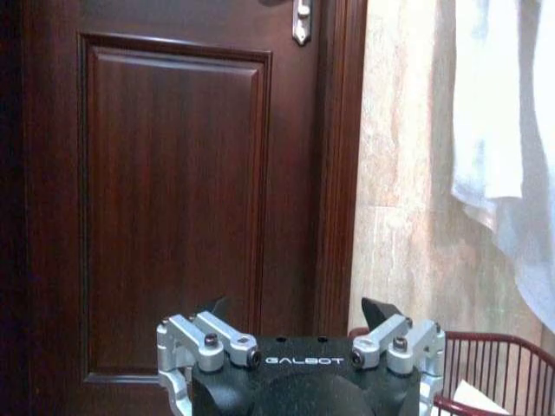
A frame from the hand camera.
Query: What depth would a depth sensor at the camera report for the spot at pixel (x=128, y=289)?
Result: 26.9 inches
Query: So how far away from us is the spot at pixel (x=174, y=303) in this picture?
Result: 27.5 inches
Query: In this image, is the spot at pixel (x=192, y=61) over 17 inches away from the camera?
Result: yes
Query: What's the z-distance of the spot at pixel (x=47, y=33) from the camera?
Result: 24.8 inches
Query: What's the distance between the spot at pixel (x=15, y=113) and the spot at pixel (x=404, y=178)?
Result: 34.0 inches
Query: What depth would a depth sensor at the camera report for the spot at pixel (x=15, y=113)?
Result: 23.9 inches
